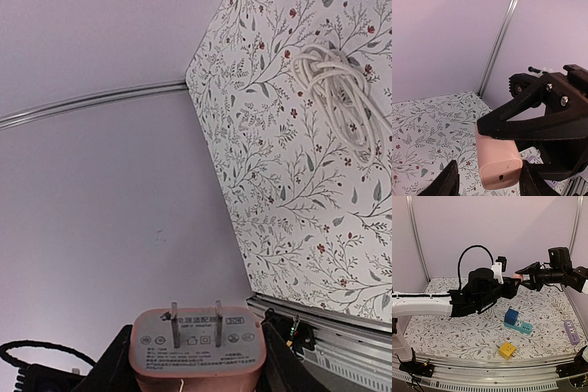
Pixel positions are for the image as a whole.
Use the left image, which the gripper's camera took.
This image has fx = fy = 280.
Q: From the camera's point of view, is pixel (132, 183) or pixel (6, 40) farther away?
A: Pixel (132, 183).
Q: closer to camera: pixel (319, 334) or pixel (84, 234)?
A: Pixel (319, 334).
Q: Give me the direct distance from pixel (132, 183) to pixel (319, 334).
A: Approximately 628mm.
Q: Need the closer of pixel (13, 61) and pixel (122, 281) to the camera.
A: Pixel (13, 61).
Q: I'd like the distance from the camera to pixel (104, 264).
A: Approximately 730mm.
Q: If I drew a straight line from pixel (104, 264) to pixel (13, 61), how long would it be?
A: Approximately 574mm.
